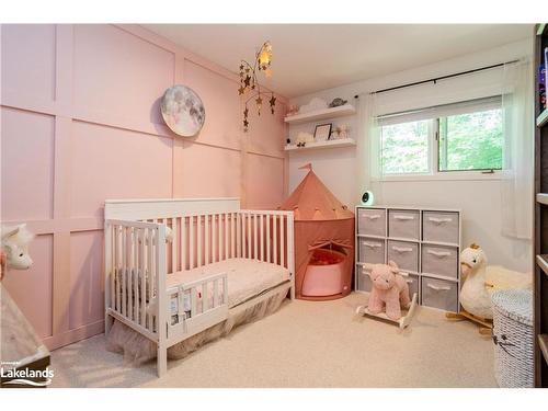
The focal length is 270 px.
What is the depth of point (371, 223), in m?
2.740
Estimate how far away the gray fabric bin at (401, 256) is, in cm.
255.1
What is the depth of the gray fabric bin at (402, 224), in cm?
256.1
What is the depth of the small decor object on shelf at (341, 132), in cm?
310.7
